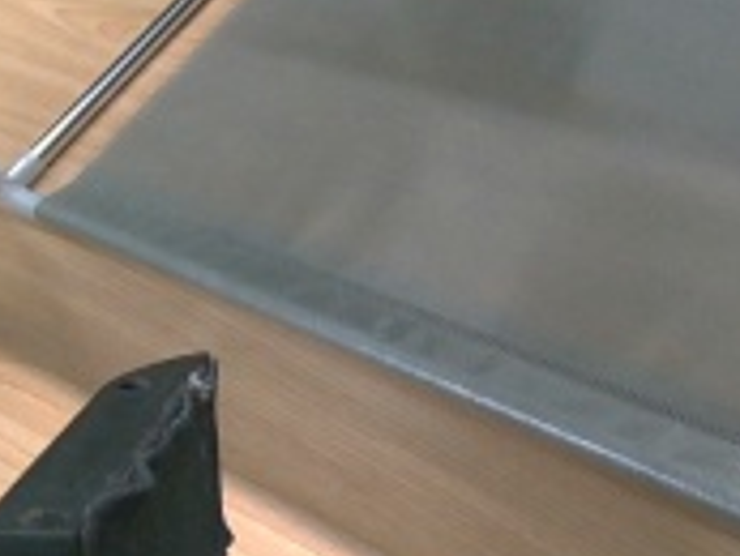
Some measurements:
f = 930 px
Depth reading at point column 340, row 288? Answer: around 33.9 cm
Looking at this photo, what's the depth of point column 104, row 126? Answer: around 44.3 cm
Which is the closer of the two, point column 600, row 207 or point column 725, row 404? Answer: point column 725, row 404
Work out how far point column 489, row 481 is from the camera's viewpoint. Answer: around 27.6 cm
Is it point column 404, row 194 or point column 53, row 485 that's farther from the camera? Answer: point column 404, row 194
